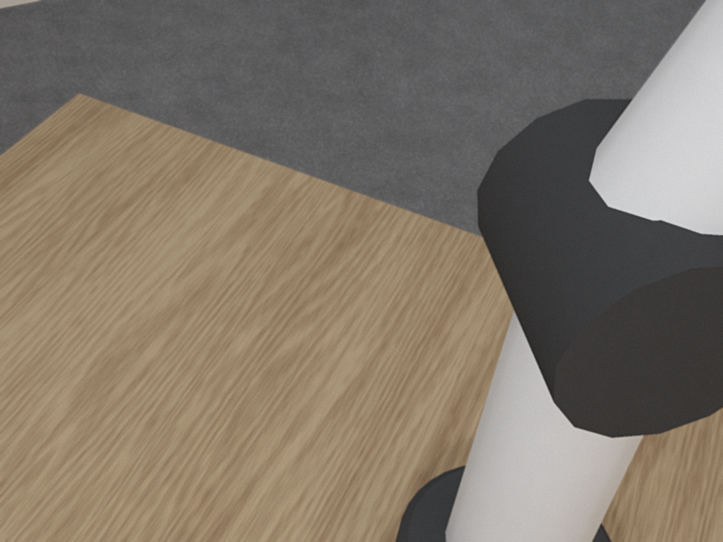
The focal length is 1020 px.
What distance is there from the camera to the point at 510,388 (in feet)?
1.099

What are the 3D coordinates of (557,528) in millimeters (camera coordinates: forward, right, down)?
(359, 69, 90)

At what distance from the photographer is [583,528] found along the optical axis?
0.363m

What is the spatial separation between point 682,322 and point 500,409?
0.087 m

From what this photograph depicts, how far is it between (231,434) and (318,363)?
0.209 ft

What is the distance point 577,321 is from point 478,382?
0.870 ft

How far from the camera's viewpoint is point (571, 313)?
27.2cm

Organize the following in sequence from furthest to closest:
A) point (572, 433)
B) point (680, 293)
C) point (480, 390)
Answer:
1. point (480, 390)
2. point (572, 433)
3. point (680, 293)

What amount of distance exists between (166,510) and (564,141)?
0.834 ft

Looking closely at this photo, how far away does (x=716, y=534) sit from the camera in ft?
1.567

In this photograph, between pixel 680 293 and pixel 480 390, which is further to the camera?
pixel 480 390

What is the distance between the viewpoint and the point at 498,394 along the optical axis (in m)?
0.345

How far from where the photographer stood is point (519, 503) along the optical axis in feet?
1.167

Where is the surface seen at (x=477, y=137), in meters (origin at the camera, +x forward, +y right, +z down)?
(1.834, 0.208, -0.240)

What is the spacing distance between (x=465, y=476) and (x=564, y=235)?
138mm

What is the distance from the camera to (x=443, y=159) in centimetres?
177.3

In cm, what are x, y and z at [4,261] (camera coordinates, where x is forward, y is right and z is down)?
(55.5, -19.4, -0.5)

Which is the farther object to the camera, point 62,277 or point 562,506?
point 62,277

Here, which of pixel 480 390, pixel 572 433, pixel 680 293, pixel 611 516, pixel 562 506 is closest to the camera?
pixel 680 293

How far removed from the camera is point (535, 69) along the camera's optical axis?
2.034 metres

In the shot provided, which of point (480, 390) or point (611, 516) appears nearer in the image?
point (611, 516)

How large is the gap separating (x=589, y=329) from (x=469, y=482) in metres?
0.130

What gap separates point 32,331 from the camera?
520mm
